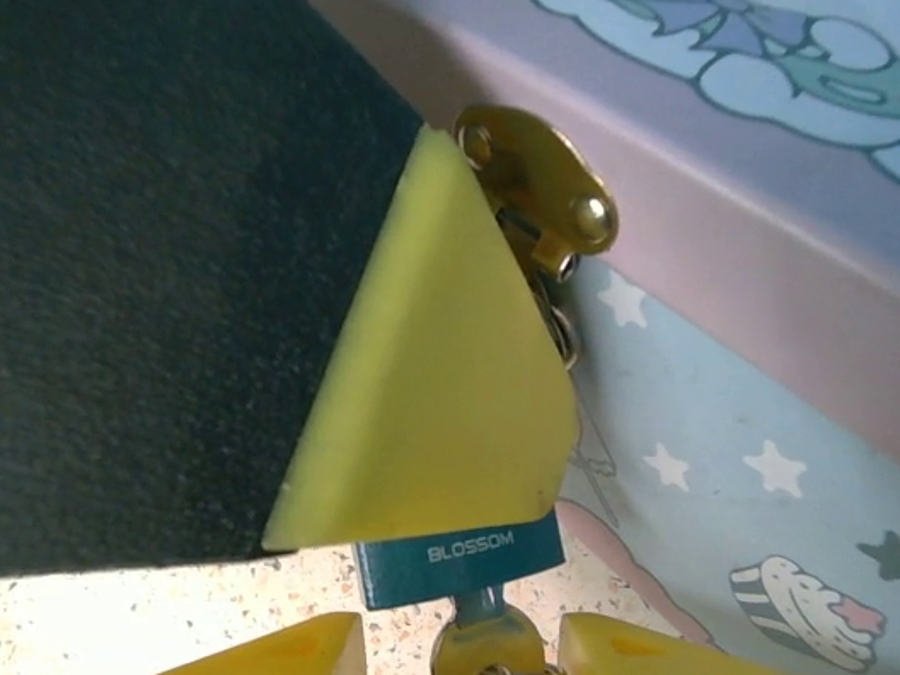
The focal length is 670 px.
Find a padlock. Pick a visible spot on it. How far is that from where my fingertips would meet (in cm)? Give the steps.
Where the fingertips would meet: pixel (460, 645), depth ≈ 9.3 cm
Padlock: pixel (411, 570), depth ≈ 7.5 cm
Ahead = object depth - fingertip depth = 7.5 - 9.3 = -1.8 cm
Right of the fingertips ≈ -0.6 cm
Down from the fingertips ≈ -1.5 cm
Distance = √(ahead² + right² + down²) = √((-1.8)² + (-0.6)² + (-1.5)²) = 2.4 cm
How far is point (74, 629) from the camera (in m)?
0.188
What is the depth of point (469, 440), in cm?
6.3
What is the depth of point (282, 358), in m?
0.047
